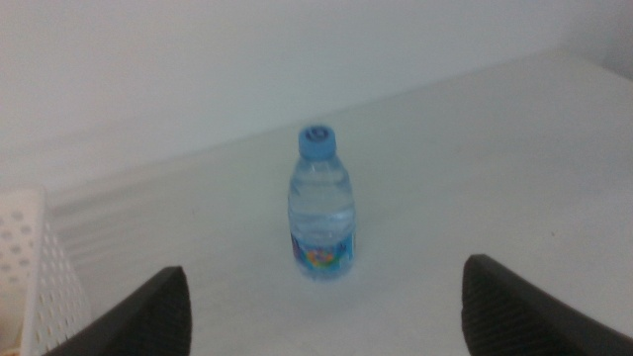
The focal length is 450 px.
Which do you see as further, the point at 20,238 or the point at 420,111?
the point at 420,111

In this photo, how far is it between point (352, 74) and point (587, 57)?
1.878ft

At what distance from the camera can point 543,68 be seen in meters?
0.794

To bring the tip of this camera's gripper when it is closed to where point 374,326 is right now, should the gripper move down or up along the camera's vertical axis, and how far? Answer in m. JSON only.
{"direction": "down", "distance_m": 0.108}

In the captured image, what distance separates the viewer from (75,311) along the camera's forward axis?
0.391 meters

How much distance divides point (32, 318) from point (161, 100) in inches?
14.79

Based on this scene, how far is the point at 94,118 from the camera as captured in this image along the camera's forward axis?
0.577 meters

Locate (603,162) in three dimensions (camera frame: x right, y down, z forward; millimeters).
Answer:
(366, -19, 572)

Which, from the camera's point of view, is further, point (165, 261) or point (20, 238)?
point (165, 261)

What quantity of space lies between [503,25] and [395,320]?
1.986ft

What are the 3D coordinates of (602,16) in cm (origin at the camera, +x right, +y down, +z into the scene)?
(57.2, -32.1, 89.2)

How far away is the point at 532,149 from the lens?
60.8 centimetres

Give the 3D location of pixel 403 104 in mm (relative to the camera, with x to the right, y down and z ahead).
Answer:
(144, -120, 736)

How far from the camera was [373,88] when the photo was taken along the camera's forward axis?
74.4cm

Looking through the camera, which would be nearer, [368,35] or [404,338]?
[404,338]

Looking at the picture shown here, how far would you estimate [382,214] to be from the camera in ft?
1.762

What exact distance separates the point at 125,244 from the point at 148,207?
0.213 feet

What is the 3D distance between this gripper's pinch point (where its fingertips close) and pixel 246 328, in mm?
335

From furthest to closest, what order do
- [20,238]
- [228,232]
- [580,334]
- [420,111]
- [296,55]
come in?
[420,111] → [296,55] → [228,232] → [20,238] → [580,334]

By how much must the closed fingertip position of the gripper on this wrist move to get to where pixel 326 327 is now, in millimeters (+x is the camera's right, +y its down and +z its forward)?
(7, 110, 302)

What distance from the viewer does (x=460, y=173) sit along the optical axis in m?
0.584

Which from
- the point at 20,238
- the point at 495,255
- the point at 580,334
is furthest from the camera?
the point at 495,255

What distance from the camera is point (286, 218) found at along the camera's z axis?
0.543m

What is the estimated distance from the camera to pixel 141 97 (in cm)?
58.9

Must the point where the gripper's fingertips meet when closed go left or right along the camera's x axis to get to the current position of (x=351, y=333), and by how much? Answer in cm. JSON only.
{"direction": "right", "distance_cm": 3.0}

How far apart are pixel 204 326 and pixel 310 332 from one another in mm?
102

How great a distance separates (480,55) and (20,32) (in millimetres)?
699
